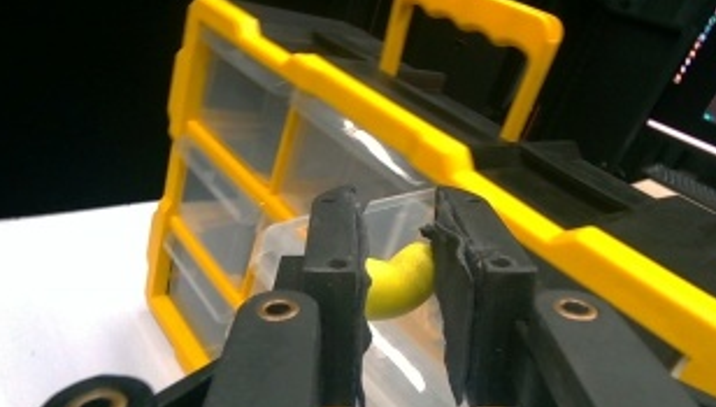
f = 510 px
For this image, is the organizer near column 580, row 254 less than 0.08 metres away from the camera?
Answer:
No.
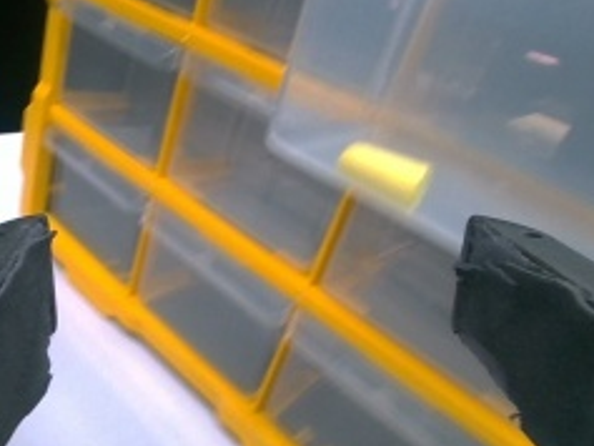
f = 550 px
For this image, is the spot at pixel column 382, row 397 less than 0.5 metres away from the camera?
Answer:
Yes.
